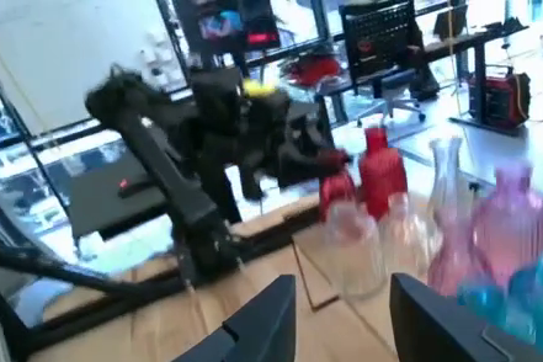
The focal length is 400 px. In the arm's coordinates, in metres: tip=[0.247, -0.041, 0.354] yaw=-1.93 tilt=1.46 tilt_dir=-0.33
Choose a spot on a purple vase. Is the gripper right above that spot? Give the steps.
Purple vase: at (511, 214)
Spot straight below the gripper: below the image
Gap right in the image: about 0.135 m
Gap up in the image: about 0.214 m
Image right, in the arm's axes = (cos(yaw), sin(yaw)) = (cos(-1.93), sin(-1.93)) = (-0.352, -0.936)
Image up, in the arm's axes = (-sin(yaw), cos(yaw)) = (0.936, -0.352)
Move = gap right * image right + gap up * image up = 0.135 * (-0.352, -0.936) + 0.214 * (0.936, -0.352) = (0.153, -0.202) m
Goal = tip + move = (0.247, -0.041) + (0.153, -0.202) = (0.400, -0.243) m
Distance to move = sqrt(0.153^2 + (-0.202)^2) = 0.253 m
Lined up (within 0.02 m)? 0.253 >= 0.02, so no
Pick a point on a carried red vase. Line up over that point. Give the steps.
Carried red vase: at (382, 170)
Spot straight below the gripper: below the image
Gap right in the image: about 0.053 m
Gap up in the image: about 0.396 m
Image right, in the arm's axes = (cos(yaw), sin(yaw)) = (cos(-1.93), sin(-1.93)) = (-0.352, -0.936)
Image up, in the arm's axes = (-sin(yaw), cos(yaw)) = (0.936, -0.352)
Move = gap right * image right + gap up * image up = 0.053 * (-0.352, -0.936) + 0.396 * (0.936, -0.352) = (0.352, -0.189) m
Goal = tip + move = (0.247, -0.041) + (0.352, -0.189) = (0.599, -0.230) m
Distance to move = sqrt(0.352^2 + (-0.189)^2) = 0.400 m
Lined up already (within 0.02 m)? 0.400 >= 0.02, so no
